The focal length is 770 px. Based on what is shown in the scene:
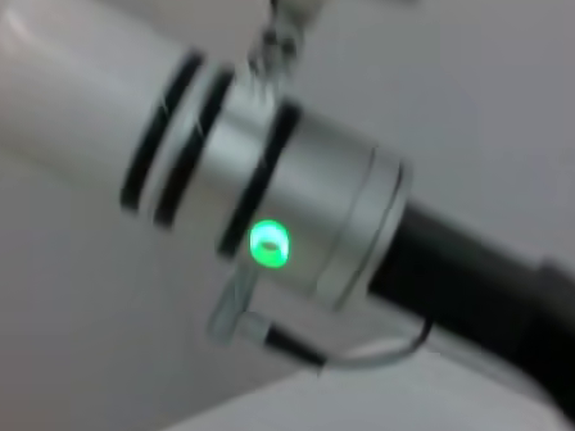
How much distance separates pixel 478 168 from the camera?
22.75 inches

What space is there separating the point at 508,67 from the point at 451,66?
0.057 meters

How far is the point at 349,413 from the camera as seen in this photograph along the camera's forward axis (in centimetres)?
67.6

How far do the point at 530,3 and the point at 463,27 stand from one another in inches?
2.44

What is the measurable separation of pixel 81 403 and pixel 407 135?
2.366ft

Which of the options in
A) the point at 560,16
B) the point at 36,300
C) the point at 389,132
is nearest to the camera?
the point at 560,16

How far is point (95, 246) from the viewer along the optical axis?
112.0 cm

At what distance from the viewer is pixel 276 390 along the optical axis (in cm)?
75.2

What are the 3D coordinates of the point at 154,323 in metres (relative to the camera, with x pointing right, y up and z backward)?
(-0.199, -0.163, -1.181)

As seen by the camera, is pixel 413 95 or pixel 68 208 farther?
pixel 68 208

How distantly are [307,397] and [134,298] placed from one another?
49.9 cm

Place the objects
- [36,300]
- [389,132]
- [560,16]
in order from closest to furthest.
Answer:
[560,16], [389,132], [36,300]

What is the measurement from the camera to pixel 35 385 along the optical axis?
3.612 feet

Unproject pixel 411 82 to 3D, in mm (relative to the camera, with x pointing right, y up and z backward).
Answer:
(98, 105, -611)

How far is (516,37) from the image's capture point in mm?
504

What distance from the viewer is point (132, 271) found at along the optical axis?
1.152 m

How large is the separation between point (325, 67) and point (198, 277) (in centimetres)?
55.1

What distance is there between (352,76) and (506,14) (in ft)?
0.589

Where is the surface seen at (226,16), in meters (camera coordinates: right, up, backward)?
(-0.066, 0.217, -0.848)

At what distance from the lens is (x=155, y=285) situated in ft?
3.851

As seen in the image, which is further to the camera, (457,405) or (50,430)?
(50,430)

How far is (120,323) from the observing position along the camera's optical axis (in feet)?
3.781

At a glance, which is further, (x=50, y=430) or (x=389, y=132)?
(x=50, y=430)
